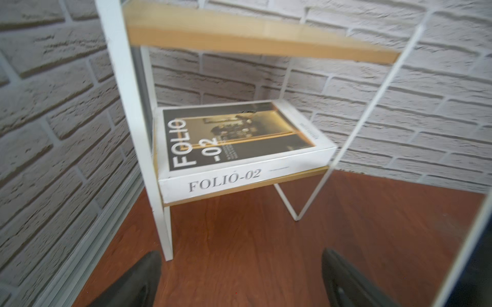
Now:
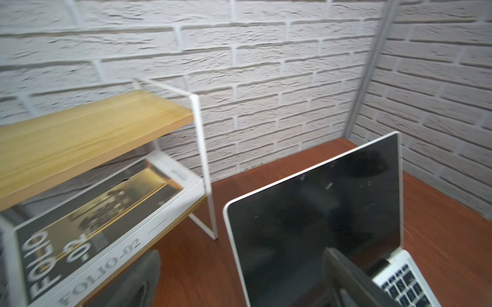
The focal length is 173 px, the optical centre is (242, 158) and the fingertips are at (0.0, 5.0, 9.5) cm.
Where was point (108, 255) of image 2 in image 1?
[235, 168]
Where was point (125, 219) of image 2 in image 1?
[253, 145]
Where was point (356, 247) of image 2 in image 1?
out of view
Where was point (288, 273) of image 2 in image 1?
out of view
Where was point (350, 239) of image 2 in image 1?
out of view
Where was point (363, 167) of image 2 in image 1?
out of view
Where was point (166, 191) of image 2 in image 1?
[294, 140]
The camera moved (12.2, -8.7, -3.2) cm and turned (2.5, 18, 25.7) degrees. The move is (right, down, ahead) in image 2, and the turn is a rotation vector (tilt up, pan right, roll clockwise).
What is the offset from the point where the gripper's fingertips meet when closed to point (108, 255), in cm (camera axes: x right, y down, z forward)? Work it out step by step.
Match in image 1: (235, 168)
Lens distortion: small
With the camera's turn undone = (235, 168) rotated by (-2.5, -18, -25.7) degrees = (187, 191)
Disparity in x = 187 − 108 = 79 px
Pixels from centre = 187 − 242 = -55 px
Depth = (focal length × move right − pixels from centre × move ahead) / disparity = (173 × 12.2 − (-55) × (-3.2)) / 79 = (2110.6 − 176) / 79 = 1934.6 / 79 = 24.5 cm
Right of the camera ≈ -19.1 cm
Down from the camera ≈ 13.0 cm
From the fingertips = (right, down, depth) − fingertips = (-19.1, 13.0, 24.5) − (0.0, 5.0, 9.5) = (-19.1, 8.0, 15.0) cm
Between the fingers? no
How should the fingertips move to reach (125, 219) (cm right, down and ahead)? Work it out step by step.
Match in image 1: (253, 145)
Lens distortion: small
With the camera's turn undone = (253, 145) rotated by (-2.5, -18, -25.7) degrees = (194, 161)
Disparity in x = 194 − 125 = 69 px
Pixels from centre = 194 − 242 = -48 px
Depth = (focal length × move right − pixels from centre × move ahead) / disparity = (173 × 12.2 − (-48) × (-3.2)) / 69 = (2110.6 − 153.6) / 69 = 1957 / 69 = 28.4 cm
Right of the camera ≈ -19.2 cm
Down from the camera ≈ 9.4 cm
From the fingertips = (right, down, depth) − fingertips = (-19.2, 9.4, 28.4) − (0.0, 5.0, 9.5) = (-19.2, 4.4, 18.9) cm
Between the fingers? no
